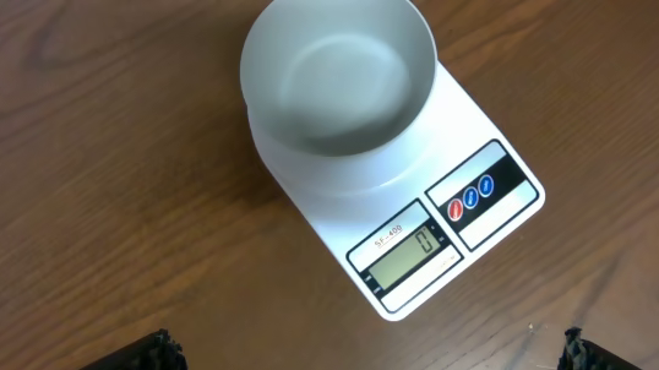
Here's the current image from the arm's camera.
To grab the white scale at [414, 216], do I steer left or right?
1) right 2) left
1)
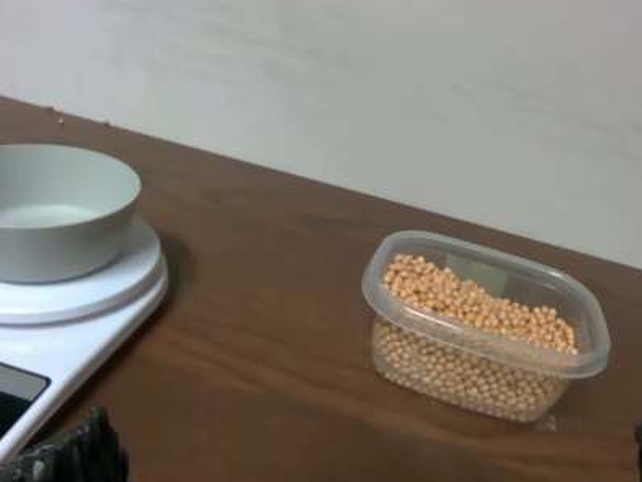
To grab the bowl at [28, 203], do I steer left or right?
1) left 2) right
1)
